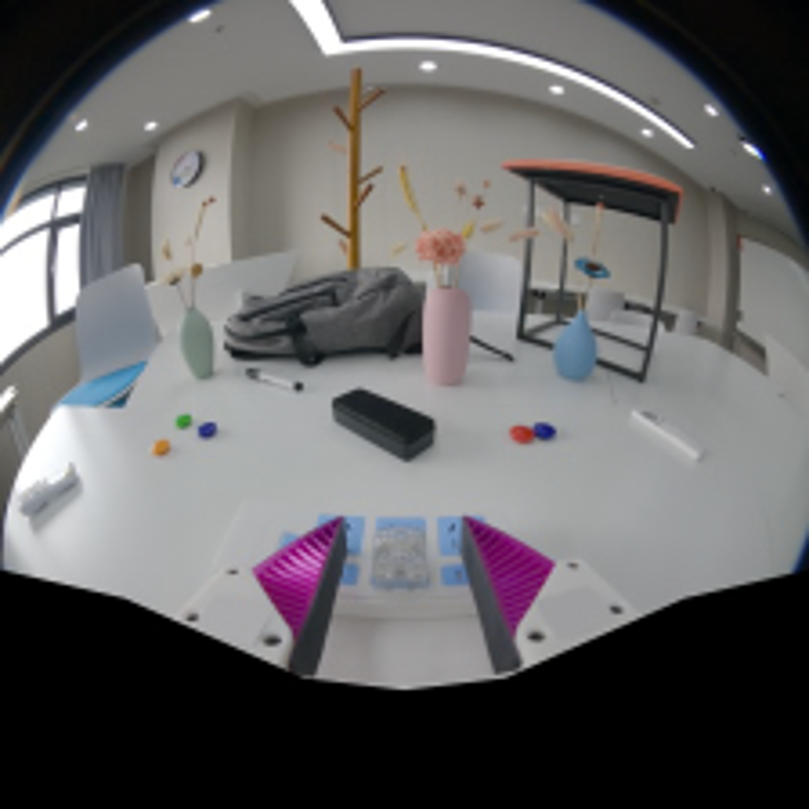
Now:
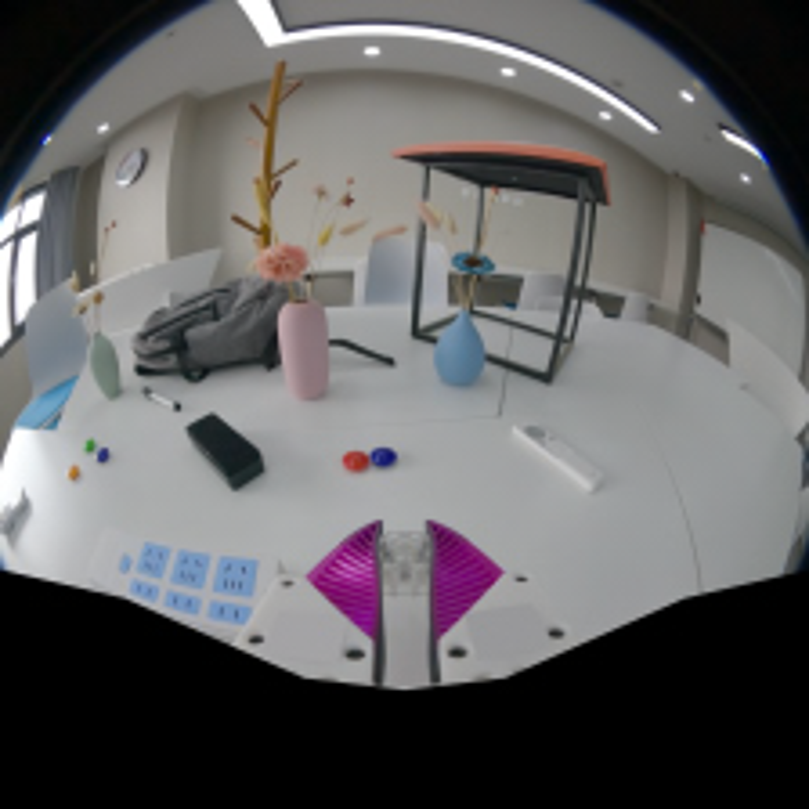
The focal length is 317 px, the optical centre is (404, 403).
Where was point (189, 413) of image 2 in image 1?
[317, 392]
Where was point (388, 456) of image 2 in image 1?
[547, 431]
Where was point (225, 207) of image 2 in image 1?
[291, 214]
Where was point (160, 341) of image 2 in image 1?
[269, 322]
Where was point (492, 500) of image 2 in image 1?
[636, 465]
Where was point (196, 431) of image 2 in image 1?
[348, 403]
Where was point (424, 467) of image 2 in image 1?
[577, 440]
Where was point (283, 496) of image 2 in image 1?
[463, 464]
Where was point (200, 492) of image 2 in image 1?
[363, 464]
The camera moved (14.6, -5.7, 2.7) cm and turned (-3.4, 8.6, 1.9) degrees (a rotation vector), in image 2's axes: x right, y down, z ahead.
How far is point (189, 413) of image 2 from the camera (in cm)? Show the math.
Same point in image 1: (317, 392)
Lens distortion: too large to triangulate
Estimated depth ≈ 43.8 cm
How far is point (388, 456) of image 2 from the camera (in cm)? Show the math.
Same point in image 1: (547, 431)
Lens distortion: too large to triangulate
Estimated depth ≈ 36.8 cm
